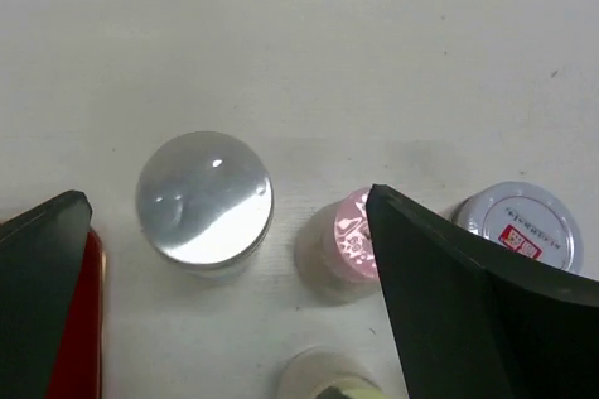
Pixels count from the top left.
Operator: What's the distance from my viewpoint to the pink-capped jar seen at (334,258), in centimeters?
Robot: 25.2 cm.
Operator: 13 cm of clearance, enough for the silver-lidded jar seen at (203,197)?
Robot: Yes.
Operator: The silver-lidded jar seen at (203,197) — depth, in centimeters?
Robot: 20.6 cm.
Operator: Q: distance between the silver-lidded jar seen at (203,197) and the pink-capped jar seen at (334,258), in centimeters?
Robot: 8.6 cm.
